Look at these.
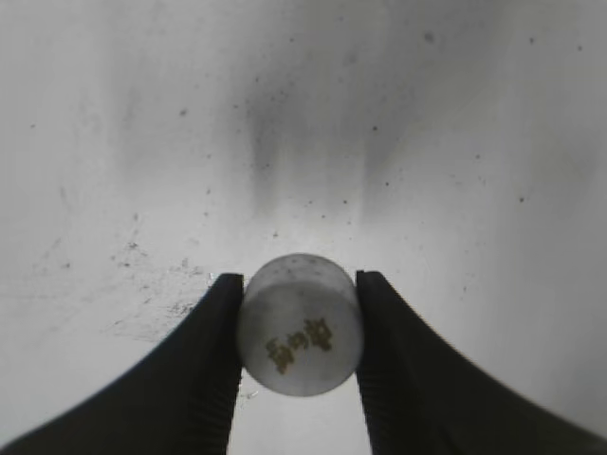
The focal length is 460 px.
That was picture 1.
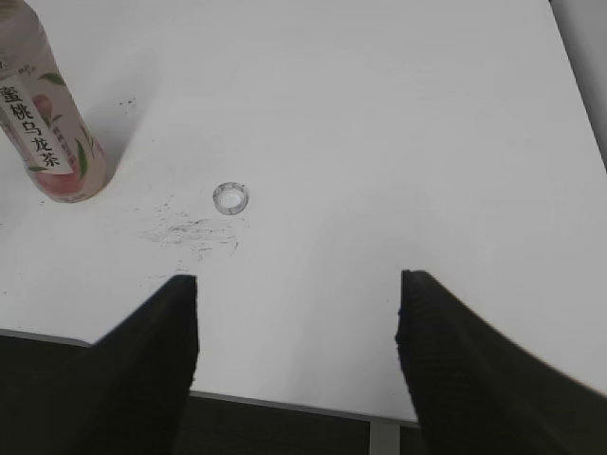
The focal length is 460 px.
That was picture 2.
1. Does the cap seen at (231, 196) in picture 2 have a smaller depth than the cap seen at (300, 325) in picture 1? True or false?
false
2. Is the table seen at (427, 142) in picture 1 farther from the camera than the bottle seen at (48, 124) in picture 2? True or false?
false
